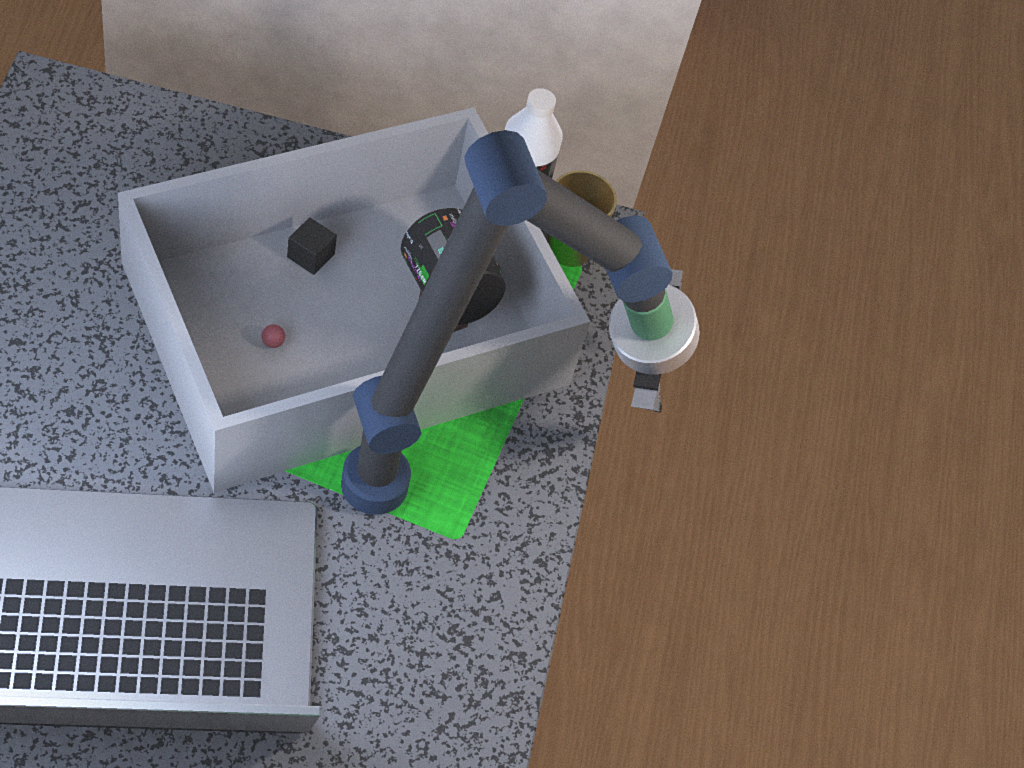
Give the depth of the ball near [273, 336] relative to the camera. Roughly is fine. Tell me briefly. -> 6 feet from the camera.
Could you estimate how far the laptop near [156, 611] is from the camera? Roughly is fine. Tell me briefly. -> Maybe 6 feet.
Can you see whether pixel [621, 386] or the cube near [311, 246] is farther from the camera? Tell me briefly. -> Looks like pixel [621, 386].
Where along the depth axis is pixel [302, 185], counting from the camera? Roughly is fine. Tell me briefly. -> Maybe 6 feet.
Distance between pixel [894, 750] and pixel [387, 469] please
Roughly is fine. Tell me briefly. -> ~4 feet
